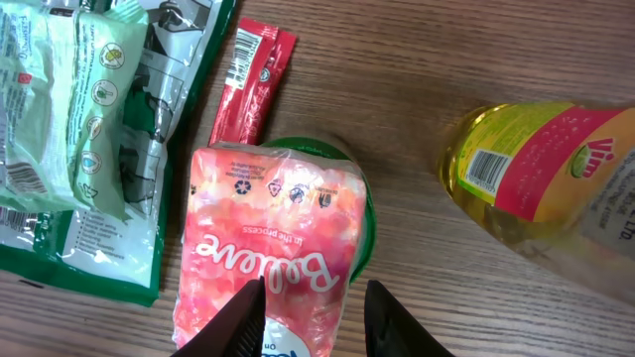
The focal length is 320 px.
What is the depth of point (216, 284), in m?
0.100
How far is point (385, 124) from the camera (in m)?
0.194
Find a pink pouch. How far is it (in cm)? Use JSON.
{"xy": [268, 247], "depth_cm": 9.6}
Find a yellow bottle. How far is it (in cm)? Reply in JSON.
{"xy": [541, 170], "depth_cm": 10.4}
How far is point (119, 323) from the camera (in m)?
0.241
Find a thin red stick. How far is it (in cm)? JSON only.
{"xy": [252, 84], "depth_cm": 18.6}
